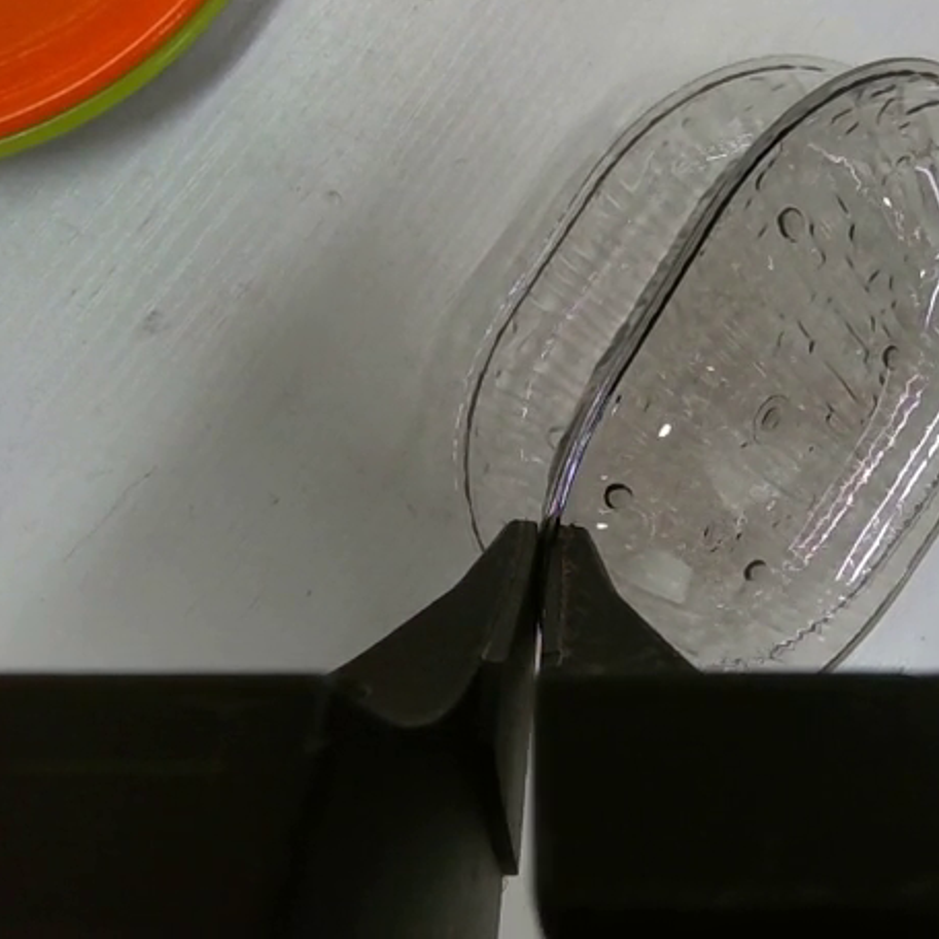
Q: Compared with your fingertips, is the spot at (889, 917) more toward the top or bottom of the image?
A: bottom
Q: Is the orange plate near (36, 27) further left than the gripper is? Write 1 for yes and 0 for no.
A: 1
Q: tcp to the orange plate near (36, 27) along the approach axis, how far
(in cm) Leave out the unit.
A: 3
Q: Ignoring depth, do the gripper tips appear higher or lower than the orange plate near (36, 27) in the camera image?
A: lower
